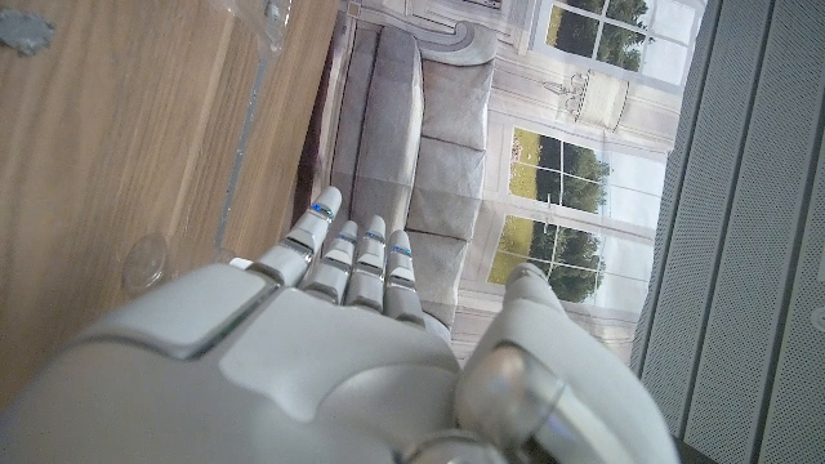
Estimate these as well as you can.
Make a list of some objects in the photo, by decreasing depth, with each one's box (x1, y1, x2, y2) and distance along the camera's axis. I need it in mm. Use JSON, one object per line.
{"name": "gray perforated metal panel", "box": [630, 1, 719, 376], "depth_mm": 1457}
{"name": "gray perforated metal panel", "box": [642, 0, 771, 437], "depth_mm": 1316}

